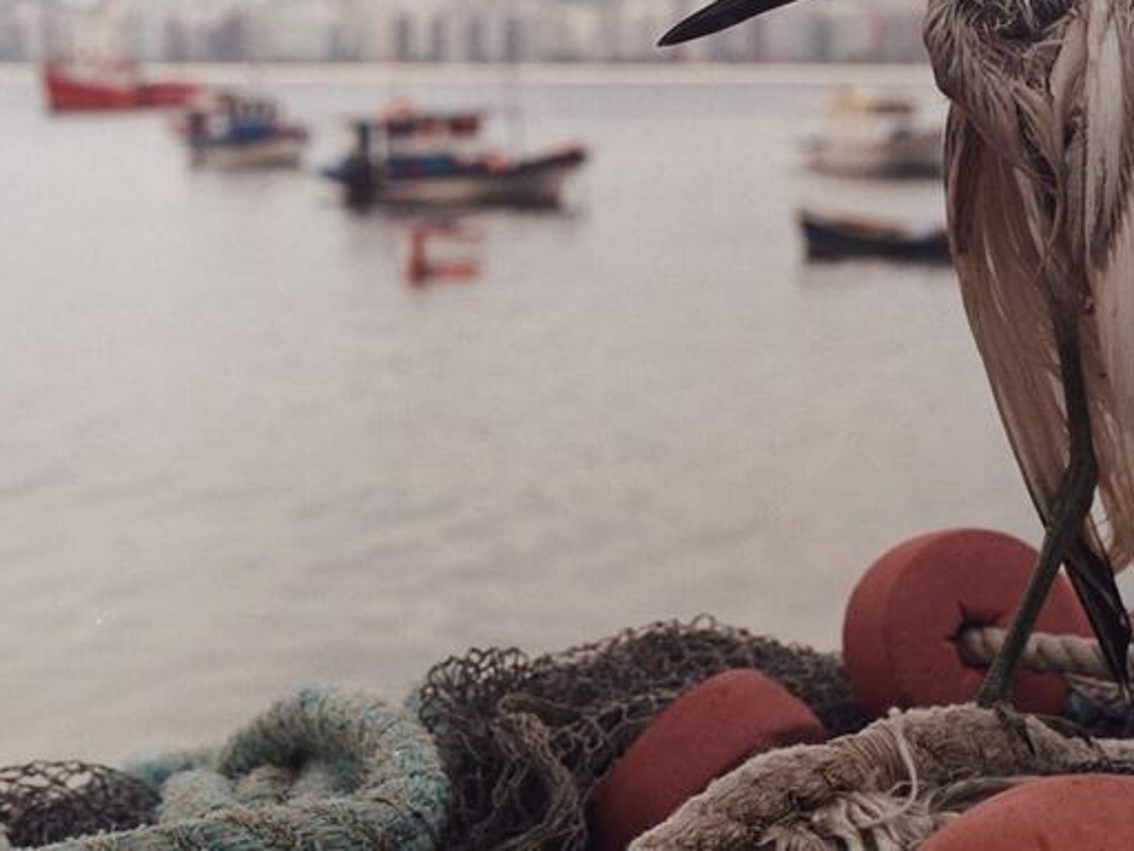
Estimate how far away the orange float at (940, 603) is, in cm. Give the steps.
Edge pixels: (841, 631), (1090, 631)
Actual span ≈ 37.9 cm
Span in the image = 1090 − 841 = 249 px
Focal length ≈ 1920 px
Distance = focal length × actual span / span in the image = 1920 × 37.9 / 249 = 292.2 cm
